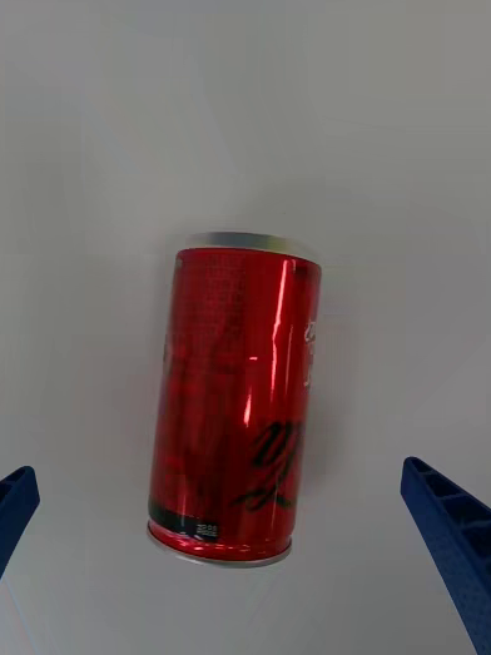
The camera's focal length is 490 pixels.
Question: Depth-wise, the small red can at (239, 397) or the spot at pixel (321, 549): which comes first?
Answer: small red can at (239, 397)

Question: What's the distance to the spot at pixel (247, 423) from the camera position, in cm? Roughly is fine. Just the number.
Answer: 15

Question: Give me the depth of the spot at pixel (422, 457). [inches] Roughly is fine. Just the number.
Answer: 8

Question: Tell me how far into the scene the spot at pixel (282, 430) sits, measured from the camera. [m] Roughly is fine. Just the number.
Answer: 0.16

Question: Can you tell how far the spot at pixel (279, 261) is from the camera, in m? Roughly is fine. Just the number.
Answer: 0.16

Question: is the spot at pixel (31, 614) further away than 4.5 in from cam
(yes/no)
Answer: yes

